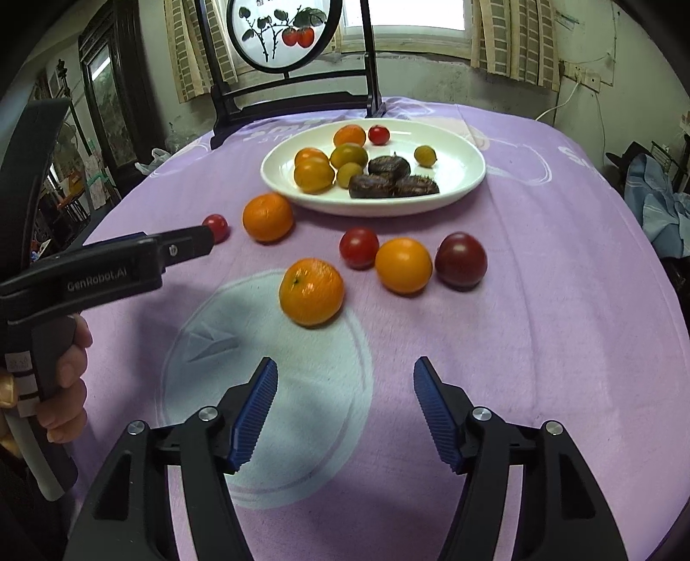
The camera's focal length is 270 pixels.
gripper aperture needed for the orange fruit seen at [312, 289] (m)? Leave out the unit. 0.040
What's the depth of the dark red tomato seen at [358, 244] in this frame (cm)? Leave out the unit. 18.9
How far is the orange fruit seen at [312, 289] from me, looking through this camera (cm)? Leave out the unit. 15.8
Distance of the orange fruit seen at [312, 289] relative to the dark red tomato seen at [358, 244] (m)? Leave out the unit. 0.053
